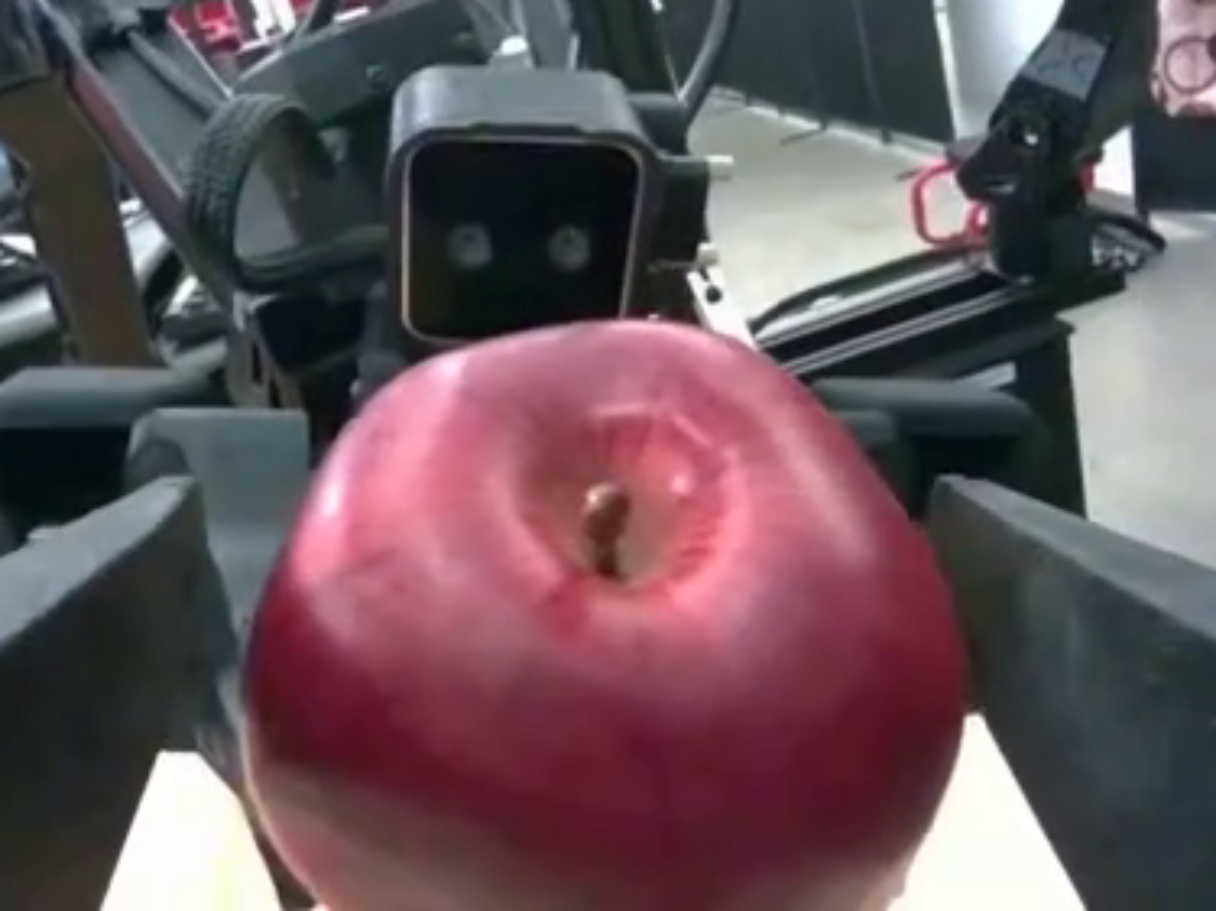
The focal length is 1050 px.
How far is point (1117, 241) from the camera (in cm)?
70.6
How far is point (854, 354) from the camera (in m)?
0.676
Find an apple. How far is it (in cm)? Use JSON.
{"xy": [608, 653], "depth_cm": 8.3}
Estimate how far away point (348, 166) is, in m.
0.252
